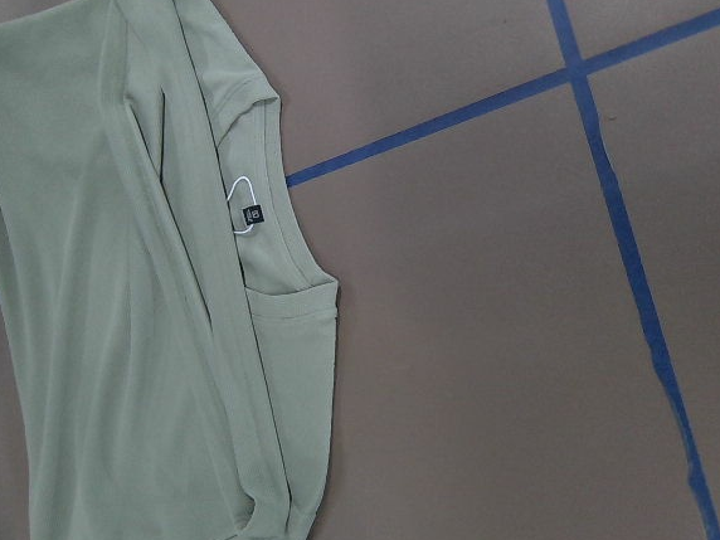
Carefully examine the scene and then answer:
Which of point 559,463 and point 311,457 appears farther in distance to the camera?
point 311,457

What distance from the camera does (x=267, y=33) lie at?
0.477 meters

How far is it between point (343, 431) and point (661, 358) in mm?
216

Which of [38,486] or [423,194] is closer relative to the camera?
[423,194]

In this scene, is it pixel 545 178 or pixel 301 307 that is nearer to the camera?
pixel 545 178

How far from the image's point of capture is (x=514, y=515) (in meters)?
0.370

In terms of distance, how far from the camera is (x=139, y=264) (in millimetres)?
507

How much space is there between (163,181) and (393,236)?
0.228 meters

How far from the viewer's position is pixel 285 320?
17.54 inches

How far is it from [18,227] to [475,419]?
1.622 ft

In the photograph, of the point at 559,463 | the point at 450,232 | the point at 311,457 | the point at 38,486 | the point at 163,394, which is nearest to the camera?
the point at 559,463

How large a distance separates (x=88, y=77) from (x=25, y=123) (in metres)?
0.095

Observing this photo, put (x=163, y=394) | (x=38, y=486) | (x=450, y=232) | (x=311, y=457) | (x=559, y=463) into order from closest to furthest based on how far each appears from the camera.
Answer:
1. (x=559, y=463)
2. (x=450, y=232)
3. (x=311, y=457)
4. (x=163, y=394)
5. (x=38, y=486)

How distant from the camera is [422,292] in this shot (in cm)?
40.6

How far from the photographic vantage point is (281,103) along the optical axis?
0.466 meters

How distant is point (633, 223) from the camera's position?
0.353 metres

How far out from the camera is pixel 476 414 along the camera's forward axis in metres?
0.385

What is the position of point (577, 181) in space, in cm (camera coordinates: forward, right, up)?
(36.8, 13.7, 5.6)

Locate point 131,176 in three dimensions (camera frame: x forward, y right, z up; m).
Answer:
(0.524, -0.207, 0.084)

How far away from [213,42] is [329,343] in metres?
0.280

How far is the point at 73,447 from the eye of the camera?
0.537 metres

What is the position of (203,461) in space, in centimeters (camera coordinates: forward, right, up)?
(46.9, -12.6, -15.4)

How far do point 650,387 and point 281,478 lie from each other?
260 mm
